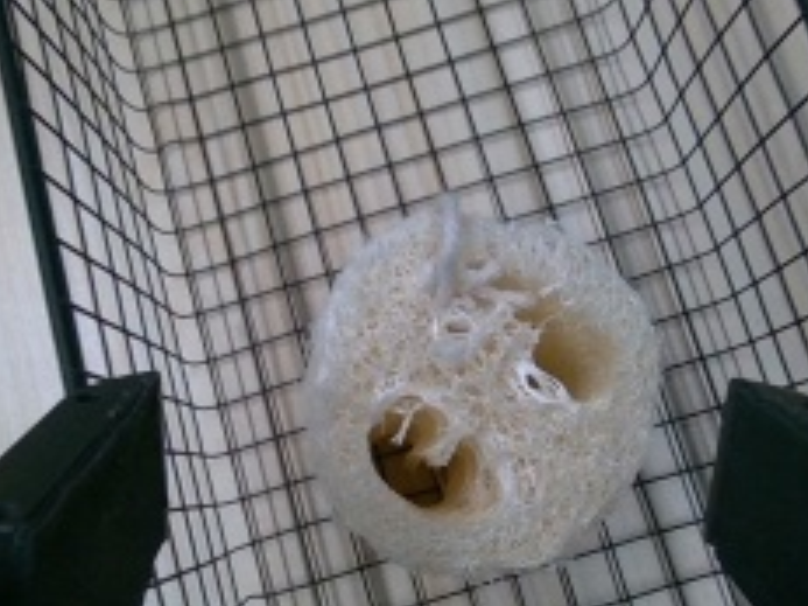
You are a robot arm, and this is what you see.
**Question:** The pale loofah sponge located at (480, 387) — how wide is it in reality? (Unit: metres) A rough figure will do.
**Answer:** 0.06

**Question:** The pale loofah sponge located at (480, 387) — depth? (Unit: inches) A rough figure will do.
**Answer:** 5

